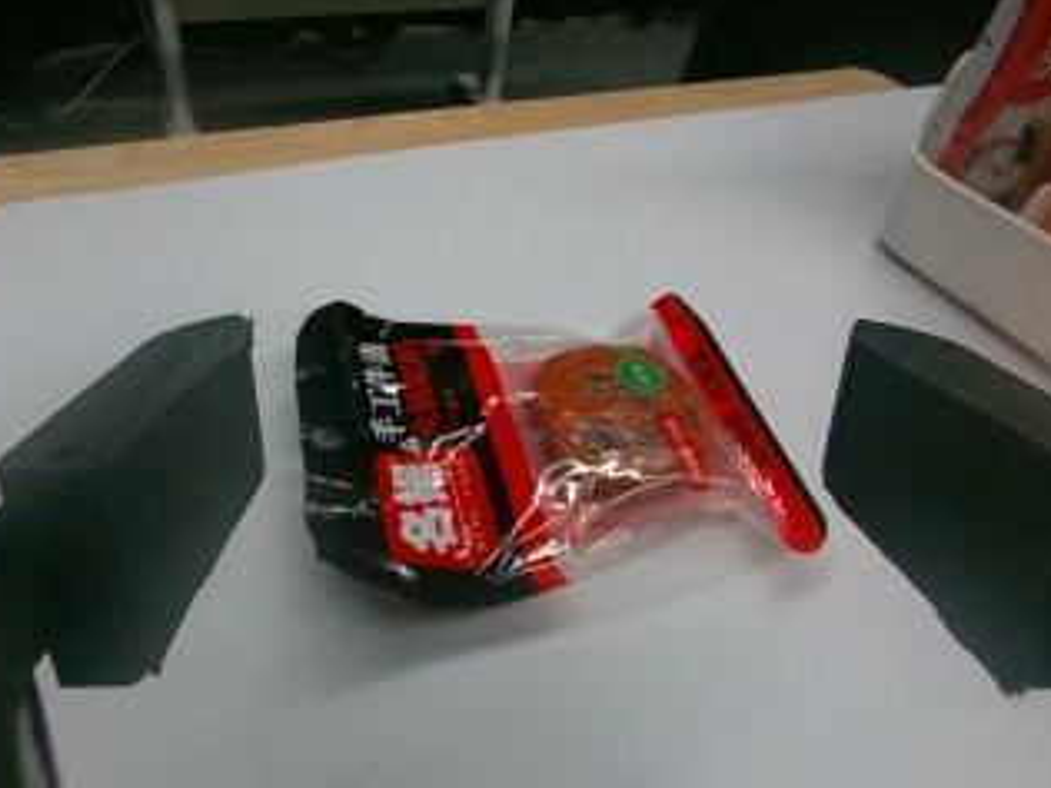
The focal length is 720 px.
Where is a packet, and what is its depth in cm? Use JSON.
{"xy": [510, 447], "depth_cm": 22.4}
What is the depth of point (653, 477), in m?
0.218
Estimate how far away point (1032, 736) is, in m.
0.198
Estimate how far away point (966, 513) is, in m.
0.077
